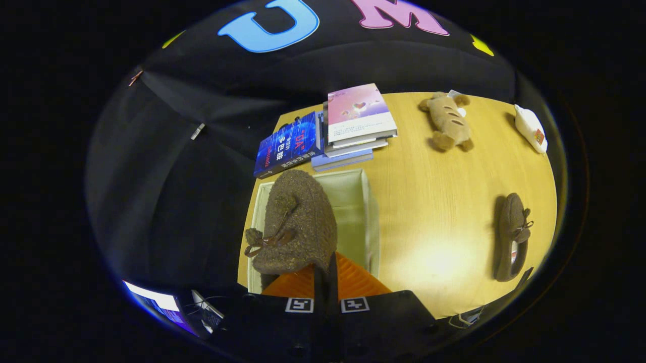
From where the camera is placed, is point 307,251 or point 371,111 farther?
point 371,111

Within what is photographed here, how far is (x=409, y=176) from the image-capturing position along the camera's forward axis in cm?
36.3

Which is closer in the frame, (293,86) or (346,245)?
(346,245)

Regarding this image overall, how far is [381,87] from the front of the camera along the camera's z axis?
1.713ft

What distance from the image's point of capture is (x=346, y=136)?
0.359m

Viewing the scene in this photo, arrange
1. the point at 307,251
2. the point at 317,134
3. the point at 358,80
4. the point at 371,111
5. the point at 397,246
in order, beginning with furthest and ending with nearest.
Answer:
1. the point at 358,80
2. the point at 317,134
3. the point at 371,111
4. the point at 397,246
5. the point at 307,251

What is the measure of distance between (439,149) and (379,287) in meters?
0.416

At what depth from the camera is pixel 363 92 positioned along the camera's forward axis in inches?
16.46

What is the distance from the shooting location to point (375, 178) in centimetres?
39.8

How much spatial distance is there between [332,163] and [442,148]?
28.7 cm

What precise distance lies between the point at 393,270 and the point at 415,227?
0.118 metres

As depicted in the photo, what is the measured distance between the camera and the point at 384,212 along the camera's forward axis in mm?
357

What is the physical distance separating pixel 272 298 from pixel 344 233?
12.07 inches

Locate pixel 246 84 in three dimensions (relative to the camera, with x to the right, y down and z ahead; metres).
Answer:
(-0.376, -0.544, 0.548)

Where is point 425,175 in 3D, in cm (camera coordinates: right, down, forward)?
(23.2, -3.5, 34.5)

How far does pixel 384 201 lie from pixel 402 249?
134 mm

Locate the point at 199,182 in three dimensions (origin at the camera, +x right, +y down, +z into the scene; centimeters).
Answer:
(-67.9, -3.5, 68.6)

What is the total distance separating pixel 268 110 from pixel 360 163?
66.1 centimetres

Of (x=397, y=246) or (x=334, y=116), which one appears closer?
(x=397, y=246)

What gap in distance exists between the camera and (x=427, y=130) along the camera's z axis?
0.384m

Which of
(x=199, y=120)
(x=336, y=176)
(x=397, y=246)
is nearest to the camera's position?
(x=336, y=176)

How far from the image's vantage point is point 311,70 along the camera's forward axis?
0.481 m

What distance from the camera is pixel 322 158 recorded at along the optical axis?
1.423 ft
